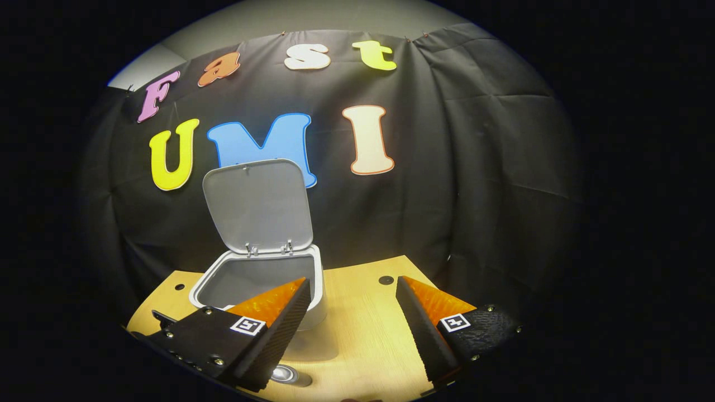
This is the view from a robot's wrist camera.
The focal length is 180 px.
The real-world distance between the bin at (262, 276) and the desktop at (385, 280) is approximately 43.3 centimetres.
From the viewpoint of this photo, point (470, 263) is 65.4 centimetres away.
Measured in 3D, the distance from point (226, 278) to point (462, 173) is 87.9 centimetres.
